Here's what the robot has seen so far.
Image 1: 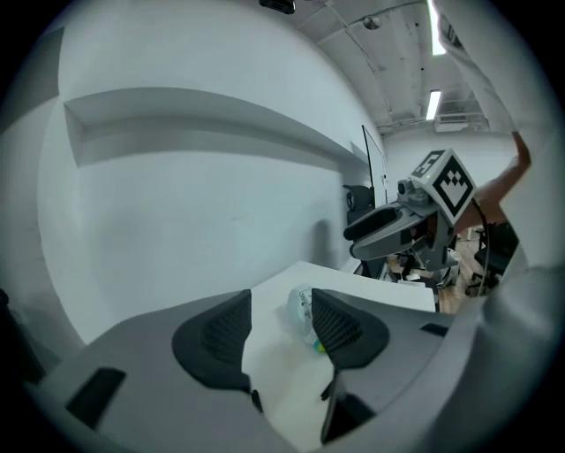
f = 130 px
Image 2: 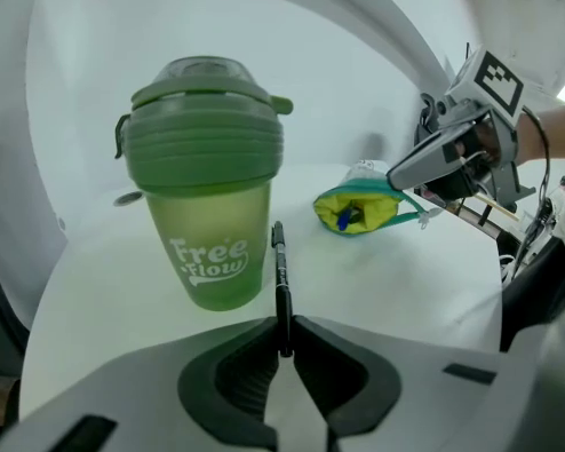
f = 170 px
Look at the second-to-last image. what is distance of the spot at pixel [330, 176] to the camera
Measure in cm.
about 103.6 cm

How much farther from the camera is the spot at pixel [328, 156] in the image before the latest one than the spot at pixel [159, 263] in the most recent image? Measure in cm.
84.9 cm

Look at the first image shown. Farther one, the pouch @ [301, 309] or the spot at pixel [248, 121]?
the spot at pixel [248, 121]

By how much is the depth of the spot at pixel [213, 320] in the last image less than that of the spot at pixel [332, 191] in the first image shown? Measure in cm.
94.1 cm

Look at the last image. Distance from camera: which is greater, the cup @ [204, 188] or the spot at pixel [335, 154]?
the spot at pixel [335, 154]

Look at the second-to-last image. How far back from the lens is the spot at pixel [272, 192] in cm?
about 65.3 cm

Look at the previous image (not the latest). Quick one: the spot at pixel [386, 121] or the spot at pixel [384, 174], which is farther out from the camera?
the spot at pixel [386, 121]

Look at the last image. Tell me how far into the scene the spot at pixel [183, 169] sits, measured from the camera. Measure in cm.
about 6.2 cm

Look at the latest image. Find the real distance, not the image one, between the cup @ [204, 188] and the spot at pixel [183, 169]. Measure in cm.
about 1.2 cm

